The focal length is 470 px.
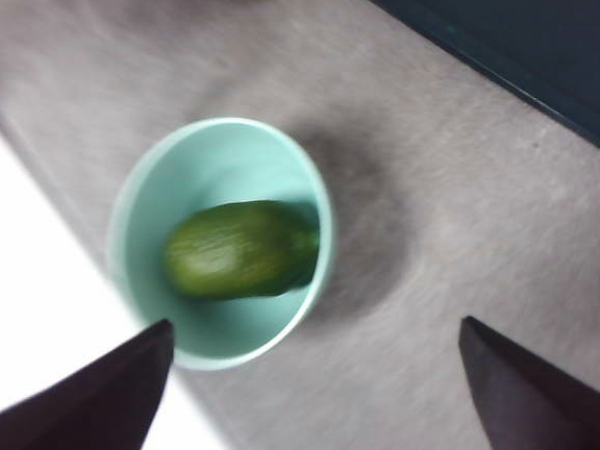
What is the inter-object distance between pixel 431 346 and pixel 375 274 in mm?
46

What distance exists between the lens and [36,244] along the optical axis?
35.4 centimetres

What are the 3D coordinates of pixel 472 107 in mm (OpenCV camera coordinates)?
(89, -61, 240)

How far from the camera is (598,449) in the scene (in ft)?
0.227

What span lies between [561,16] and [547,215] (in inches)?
3.86

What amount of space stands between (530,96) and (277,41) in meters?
0.152

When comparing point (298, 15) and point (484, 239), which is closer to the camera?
point (484, 239)

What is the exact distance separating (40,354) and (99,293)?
66 mm

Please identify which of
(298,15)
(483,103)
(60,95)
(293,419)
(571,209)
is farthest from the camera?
(60,95)

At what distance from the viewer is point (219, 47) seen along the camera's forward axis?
1.016 ft

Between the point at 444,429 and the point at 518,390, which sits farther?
the point at 444,429

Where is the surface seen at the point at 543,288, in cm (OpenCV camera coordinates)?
(11.4, 3.0, 21.8)

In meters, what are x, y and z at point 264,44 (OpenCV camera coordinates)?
(-0.023, -0.114, 0.296)

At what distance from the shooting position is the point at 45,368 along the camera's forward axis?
33.5 cm

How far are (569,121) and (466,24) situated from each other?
0.074 m

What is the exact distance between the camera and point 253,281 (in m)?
0.225

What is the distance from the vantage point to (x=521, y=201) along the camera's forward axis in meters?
0.226

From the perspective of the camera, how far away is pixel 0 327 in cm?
35.7

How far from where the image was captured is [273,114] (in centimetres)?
28.7

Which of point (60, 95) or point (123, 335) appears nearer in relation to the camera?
point (123, 335)

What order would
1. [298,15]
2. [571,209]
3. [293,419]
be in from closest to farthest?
[571,209]
[293,419]
[298,15]

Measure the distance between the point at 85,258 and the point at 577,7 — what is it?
33.1 cm

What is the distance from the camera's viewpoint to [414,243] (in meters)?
0.244
